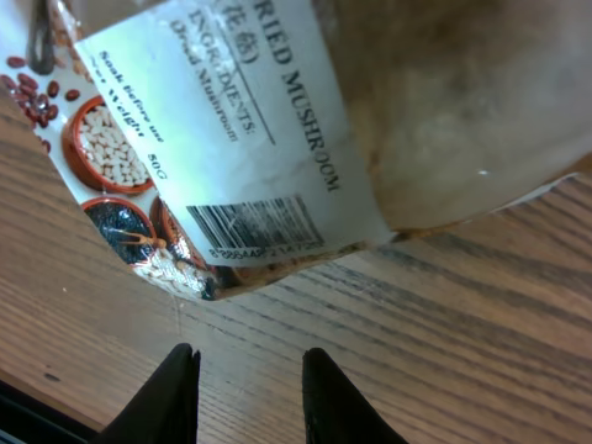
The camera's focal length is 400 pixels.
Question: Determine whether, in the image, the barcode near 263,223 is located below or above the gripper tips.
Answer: Above.

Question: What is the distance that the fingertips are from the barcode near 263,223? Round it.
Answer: 4 centimeters.

